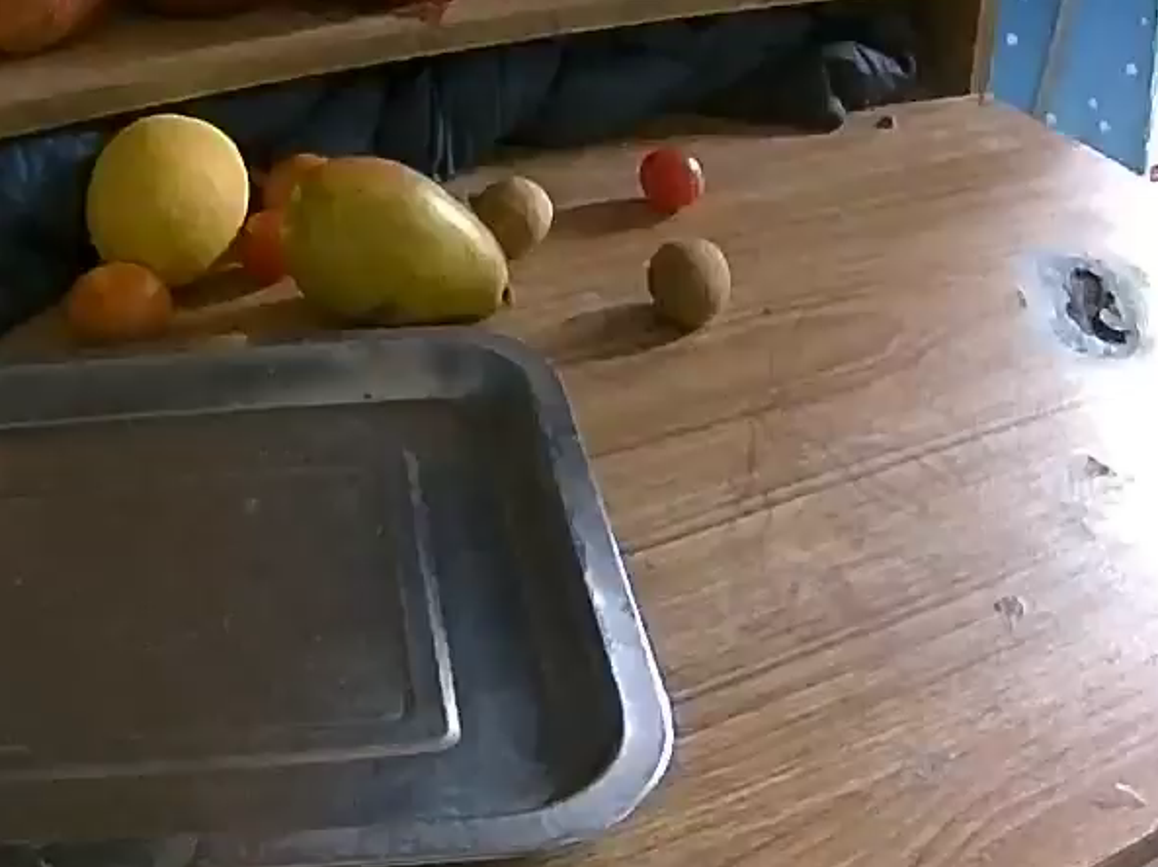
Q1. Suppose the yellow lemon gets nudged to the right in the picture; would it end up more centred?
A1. yes

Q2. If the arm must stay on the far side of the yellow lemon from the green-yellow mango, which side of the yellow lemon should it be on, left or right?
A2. left

